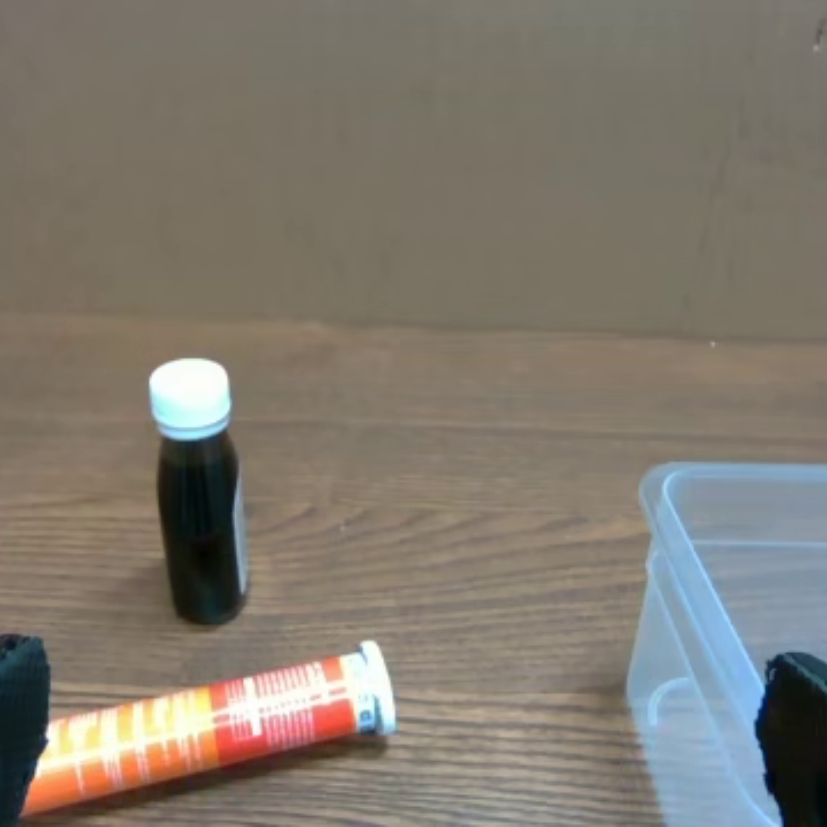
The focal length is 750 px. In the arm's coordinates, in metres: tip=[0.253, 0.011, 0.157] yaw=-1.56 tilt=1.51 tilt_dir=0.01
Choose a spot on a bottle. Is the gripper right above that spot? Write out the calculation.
Bottle: at (203, 513)
Going straight down, the gripper lands: below the image
Offset right in the image: about -0.075 m
Offset up in the image: about 0.173 m
Image right, in the arm's axes = (cos(yaw), sin(yaw)) = (cos(-1.56), sin(-1.56)) = (0.011, -1.000)
Image up, in the arm's axes = (-sin(yaw), cos(yaw)) = (1.000, 0.011)
Move = offset right * image right + offset up * image up = -0.075 * (0.011, -1.000) + 0.173 * (1.000, 0.011) = (0.172, 0.077) m
Target = tip + move = (0.253, 0.011) + (0.172, 0.077) = (0.425, 0.088) m
Length of the move = sqrt(0.172^2 + 0.077^2) = 0.188 m
Lined up (within 0.02 m)? 0.188 >= 0.02, so no
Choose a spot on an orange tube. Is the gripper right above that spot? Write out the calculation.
Orange tube: at (148, 743)
Going straight down, the gripper lands: below the image
Offset right in the image: about -0.078 m
Offset up in the image: about 0.095 m
Image right, in the arm's axes = (cos(yaw), sin(yaw)) = (cos(-1.56), sin(-1.56)) = (0.011, -1.000)
Image up, in the arm's axes = (-sin(yaw), cos(yaw)) = (1.000, 0.011)
Move = offset right * image right + offset up * image up = -0.078 * (0.011, -1.000) + 0.095 * (1.000, 0.011) = (0.094, 0.079) m
Target = tip + move = (0.253, 0.011) + (0.094, 0.079) = (0.347, 0.090) m
Length of the move = sqrt(0.094^2 + 0.079^2) = 0.123 m
Lined up (within 0.02 m)? 0.123 >= 0.02, so no
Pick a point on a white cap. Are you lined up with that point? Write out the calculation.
White cap: at (187, 380)
Going straight down, the gripper lands: below the image
Offset right in the image: about -0.081 m
Offset up in the image: about 0.188 m
Image right, in the arm's axes = (cos(yaw), sin(yaw)) = (cos(-1.56), sin(-1.56)) = (0.011, -1.000)
Image up, in the arm's axes = (-sin(yaw), cos(yaw)) = (1.000, 0.011)
Move = offset right * image right + offset up * image up = -0.081 * (0.011, -1.000) + 0.188 * (1.000, 0.011) = (0.187, 0.083) m
Target = tip + move = (0.253, 0.011) + (0.187, 0.083) = (0.440, 0.094) m
Length of the move = sqrt(0.187^2 + 0.083^2) = 0.205 m
Lined up (within 0.02 m)? 0.205 >= 0.02, so no
